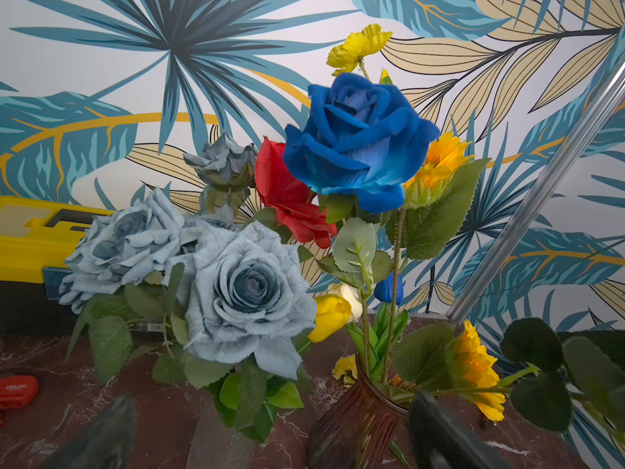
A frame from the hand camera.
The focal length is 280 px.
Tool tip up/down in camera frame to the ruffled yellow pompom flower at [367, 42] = up
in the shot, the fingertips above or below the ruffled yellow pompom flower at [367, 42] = below
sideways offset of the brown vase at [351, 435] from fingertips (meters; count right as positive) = +0.101
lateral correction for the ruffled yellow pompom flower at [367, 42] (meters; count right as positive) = +0.107
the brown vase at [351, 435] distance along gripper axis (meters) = 0.150
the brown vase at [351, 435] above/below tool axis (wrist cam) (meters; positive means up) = -0.272
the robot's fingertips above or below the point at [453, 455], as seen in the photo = above
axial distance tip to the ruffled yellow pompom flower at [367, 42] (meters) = 0.311
